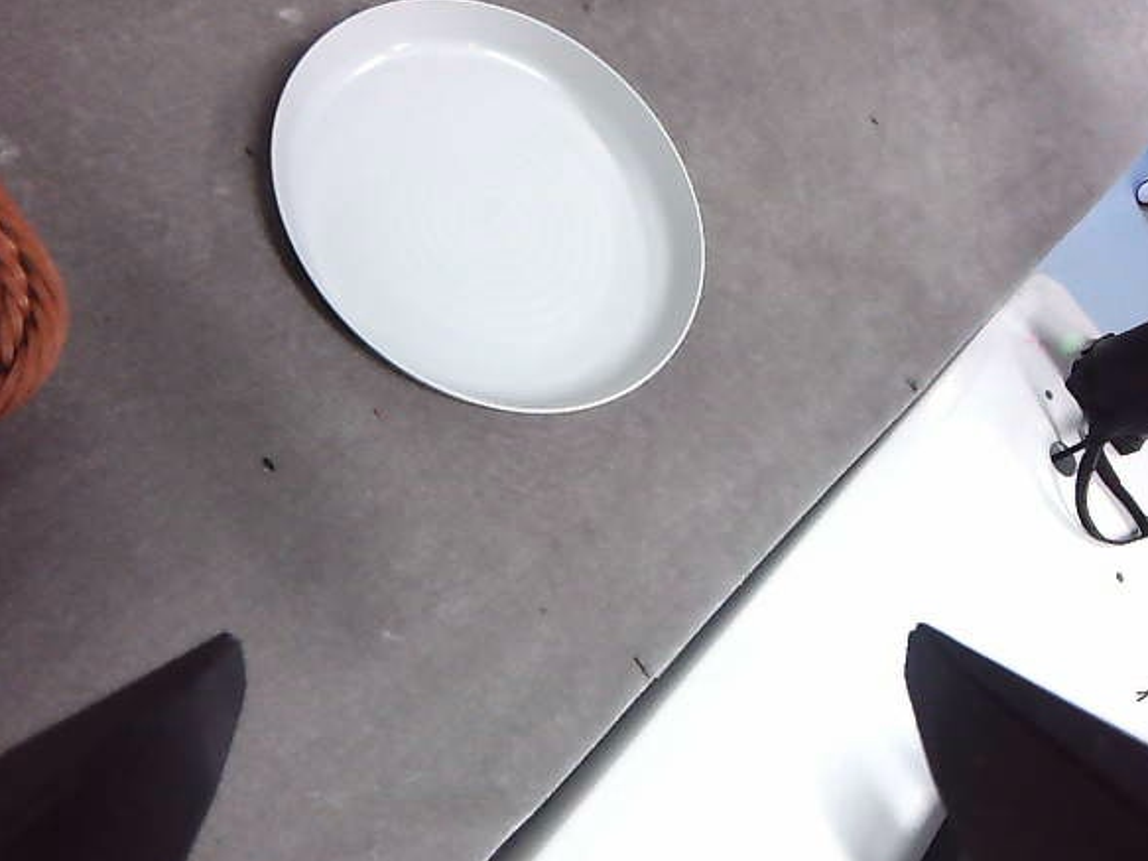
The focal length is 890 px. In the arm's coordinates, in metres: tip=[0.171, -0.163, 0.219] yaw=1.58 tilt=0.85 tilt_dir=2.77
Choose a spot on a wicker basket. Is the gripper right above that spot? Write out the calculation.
Wicker basket: pixel (0, 308)
Where the gripper would land: (348, 759)
Offset right in the picture ≈ -0.110 m
Offset up in the picture ≈ 0.103 m
Picture right, in the arm's axes = (cos(yaw), sin(yaw)) = (cos(1.58), sin(1.58)) = (-0.009, 1.000)
Picture up, in the arm's axes = (-sin(yaw), cos(yaw)) = (-1.000, -0.009)
Move = offset right × picture right + offset up × picture up = -0.110 × (-0.009, 1.000) + 0.103 × (-1.000, -0.009) = (-0.102, -0.111) m
Target = tip + move = (0.171, -0.163) + (-0.102, -0.111) = (0.069, -0.274) m
Length of the move = √((-0.102)² + (-0.111)²) = 0.151 m
Lined up (within 0.02 m)? 0.151 ≥ 0.02, so no
